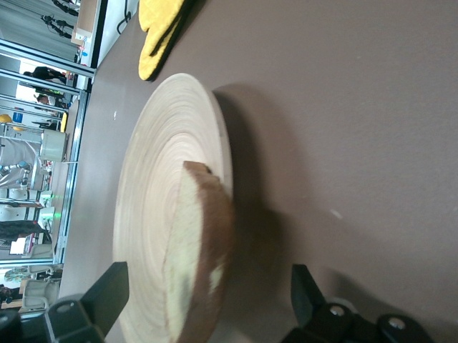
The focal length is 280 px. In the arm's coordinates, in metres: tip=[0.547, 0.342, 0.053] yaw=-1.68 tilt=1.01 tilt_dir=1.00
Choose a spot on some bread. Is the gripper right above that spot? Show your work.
Bread: pixel (200, 265)
Where the gripper would land: (212, 273)
Error right in the picture ≈ 0.015 m (measured in the arm's xy plane; from this camera angle, the point appears left of the landing spot)
Error up in the picture ≈ 0.006 m
Picture right, in the arm's axes = (cos(yaw), sin(yaw)) = (cos(-1.68), sin(-1.68)) = (-0.109, -0.994)
Picture up, in the arm's axes = (-sin(yaw), cos(yaw)) = (0.994, -0.109)
Move = error right × picture right + error up × picture up = 0.015 × (-0.109, -0.994) + 0.006 × (0.994, -0.109) = (0.004, -0.016) m
Goal = tip + move = (0.547, 0.342) + (0.004, -0.016) = (0.551, 0.326) m
Length of the move = √(0.004² + (-0.016)²) = 0.016 m
Lined up (within 0.02 m)? 0.016 < 0.02, so yes
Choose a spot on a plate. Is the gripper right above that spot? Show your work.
Plate: pixel (157, 179)
Where the gripper would land: (212, 273)
Error right in the picture ≈ -0.195 m
Error up in the picture ≈ 0.103 m
Picture right, in the arm's axes = (cos(yaw), sin(yaw)) = (cos(-1.68), sin(-1.68)) = (-0.109, -0.994)
Picture up, in the arm's axes = (-sin(yaw), cos(yaw)) = (0.994, -0.109)
Move = error right × picture right + error up × picture up = -0.195 × (-0.109, -0.994) + 0.103 × (0.994, -0.109) = (0.124, 0.183) m
Goal = tip + move = (0.547, 0.342) + (0.124, 0.183) = (0.671, 0.525) m
Length of the move = √(0.124² + 0.183²) = 0.221 m
Lined up (within 0.02 m)? 0.221 ≥ 0.02, so no
